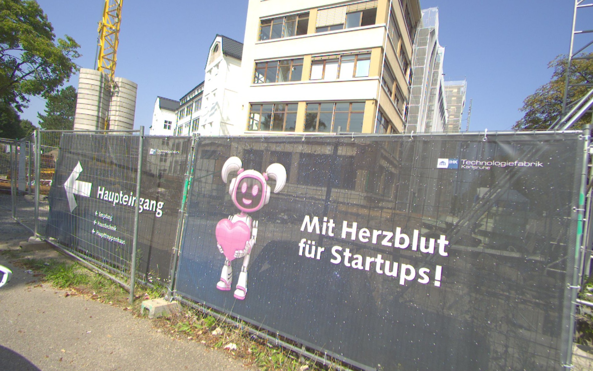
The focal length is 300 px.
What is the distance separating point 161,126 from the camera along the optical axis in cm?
7683

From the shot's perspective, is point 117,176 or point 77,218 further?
point 77,218

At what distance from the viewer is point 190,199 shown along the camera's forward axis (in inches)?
137

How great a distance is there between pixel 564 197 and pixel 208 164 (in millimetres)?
3089

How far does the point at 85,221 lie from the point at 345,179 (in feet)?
13.2

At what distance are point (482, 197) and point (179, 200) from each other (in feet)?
10.1

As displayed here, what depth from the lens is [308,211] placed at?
2692mm

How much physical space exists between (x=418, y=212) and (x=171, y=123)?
84.7 m

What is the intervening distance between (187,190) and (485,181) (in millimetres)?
2923

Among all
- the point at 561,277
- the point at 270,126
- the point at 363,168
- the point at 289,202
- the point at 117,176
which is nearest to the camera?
the point at 561,277

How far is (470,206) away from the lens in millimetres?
2068

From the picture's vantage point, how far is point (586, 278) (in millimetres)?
1762

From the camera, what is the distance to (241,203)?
309 centimetres

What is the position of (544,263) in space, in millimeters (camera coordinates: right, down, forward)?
(1474, 400, 1821)

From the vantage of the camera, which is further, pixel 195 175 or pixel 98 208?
pixel 98 208

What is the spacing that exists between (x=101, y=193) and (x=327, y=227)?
373 cm

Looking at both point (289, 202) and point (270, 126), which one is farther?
point (270, 126)

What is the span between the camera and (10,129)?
69774mm

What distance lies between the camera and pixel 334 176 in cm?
262

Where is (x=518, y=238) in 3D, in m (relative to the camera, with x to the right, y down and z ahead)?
(1.38, 0.27, 1.91)

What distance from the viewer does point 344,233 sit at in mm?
2483

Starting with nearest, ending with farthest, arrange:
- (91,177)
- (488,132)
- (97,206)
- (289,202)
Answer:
(488,132), (289,202), (91,177), (97,206)

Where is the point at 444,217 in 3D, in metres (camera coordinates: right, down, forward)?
(1.04, 0.16, 2.15)
